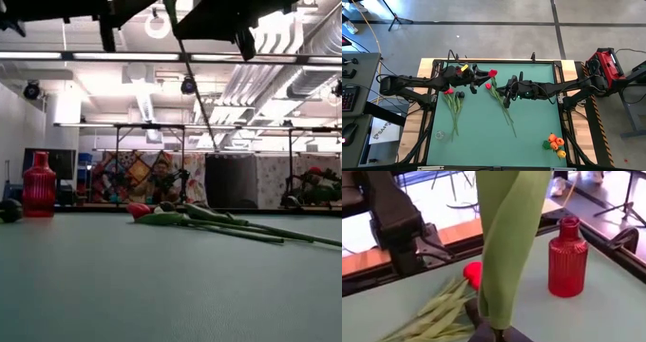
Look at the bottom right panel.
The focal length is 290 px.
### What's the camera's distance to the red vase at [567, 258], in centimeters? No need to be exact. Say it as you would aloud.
forty-five centimetres

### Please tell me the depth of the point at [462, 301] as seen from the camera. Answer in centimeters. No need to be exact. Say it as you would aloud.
forty-eight centimetres

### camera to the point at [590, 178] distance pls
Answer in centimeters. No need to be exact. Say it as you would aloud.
three hundred eighteen centimetres

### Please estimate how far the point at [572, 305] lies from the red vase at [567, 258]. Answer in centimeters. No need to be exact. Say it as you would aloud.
eight centimetres

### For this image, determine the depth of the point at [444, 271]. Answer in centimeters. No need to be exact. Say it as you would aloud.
fifty-seven centimetres

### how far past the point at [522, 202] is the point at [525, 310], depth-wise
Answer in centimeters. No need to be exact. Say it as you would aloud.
thirty-eight centimetres

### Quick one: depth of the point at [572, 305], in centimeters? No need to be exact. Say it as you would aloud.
forty-seven centimetres

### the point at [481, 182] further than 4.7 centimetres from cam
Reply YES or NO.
YES

